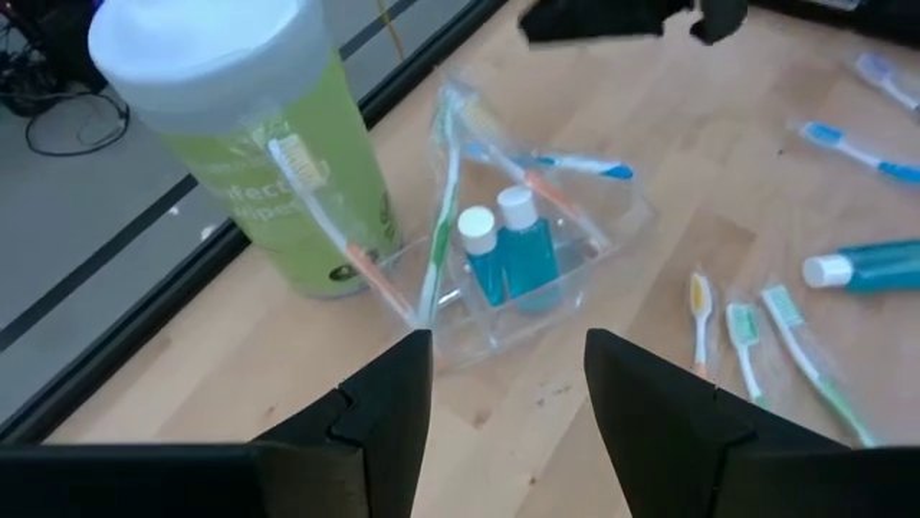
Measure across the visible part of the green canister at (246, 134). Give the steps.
True size ≈ 9.8 cm
Edges: (197, 179), (336, 52)
Apparent size = √((336 - 197)² + (179 - 52)²) = 188 px
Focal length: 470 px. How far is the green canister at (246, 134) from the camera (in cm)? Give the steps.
Distance = focal length · true size / apparent size = 470 · 9.8 / 188 = 24.5 cm
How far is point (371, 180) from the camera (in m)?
0.31
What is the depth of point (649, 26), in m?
0.27
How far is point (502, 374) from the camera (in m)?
0.33
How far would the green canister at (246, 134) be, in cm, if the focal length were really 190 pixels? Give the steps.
Distance = focal length · true size / apparent size = 190 · 9.8 / 188 = 9.9 cm
